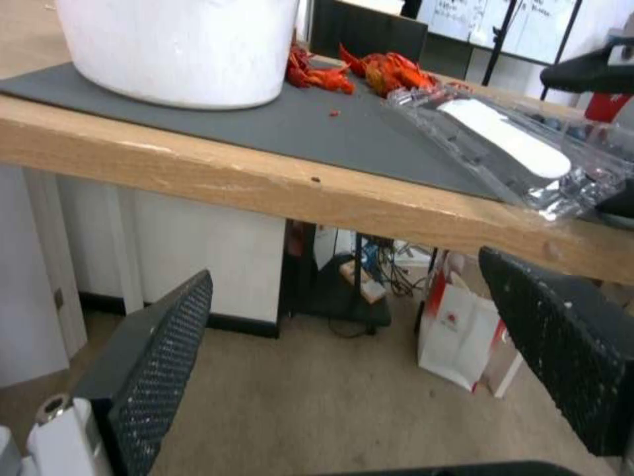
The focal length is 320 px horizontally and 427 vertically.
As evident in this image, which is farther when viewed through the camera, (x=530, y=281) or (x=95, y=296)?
(x=95, y=296)

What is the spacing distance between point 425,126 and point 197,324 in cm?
26.7

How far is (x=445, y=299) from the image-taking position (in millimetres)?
1059

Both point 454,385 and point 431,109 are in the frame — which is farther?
point 454,385

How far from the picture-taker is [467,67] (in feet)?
8.50

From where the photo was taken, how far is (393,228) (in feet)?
0.71

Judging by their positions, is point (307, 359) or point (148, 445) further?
point (307, 359)

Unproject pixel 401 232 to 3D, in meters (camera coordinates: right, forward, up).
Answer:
(0.060, 0.219, 0.005)

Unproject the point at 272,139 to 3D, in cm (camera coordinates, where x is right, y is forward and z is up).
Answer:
(-3.1, 24.6, 5.9)

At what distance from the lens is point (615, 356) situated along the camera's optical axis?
0.218 ft

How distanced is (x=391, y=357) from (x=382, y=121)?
37.92 inches

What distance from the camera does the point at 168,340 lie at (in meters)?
0.09

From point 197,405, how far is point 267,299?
12.62 inches

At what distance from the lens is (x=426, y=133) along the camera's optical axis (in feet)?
1.00

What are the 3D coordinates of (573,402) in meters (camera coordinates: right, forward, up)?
(0.064, 0.077, -0.029)

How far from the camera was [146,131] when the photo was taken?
0.22 meters

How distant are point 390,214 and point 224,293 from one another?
37.32 inches

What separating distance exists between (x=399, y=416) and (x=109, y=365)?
1.07 metres

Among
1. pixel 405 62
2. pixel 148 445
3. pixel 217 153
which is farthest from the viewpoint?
pixel 405 62

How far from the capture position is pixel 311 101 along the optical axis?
348mm

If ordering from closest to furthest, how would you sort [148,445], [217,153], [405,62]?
[148,445]
[217,153]
[405,62]

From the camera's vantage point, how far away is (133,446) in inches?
2.84

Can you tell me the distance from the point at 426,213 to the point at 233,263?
88.8 cm
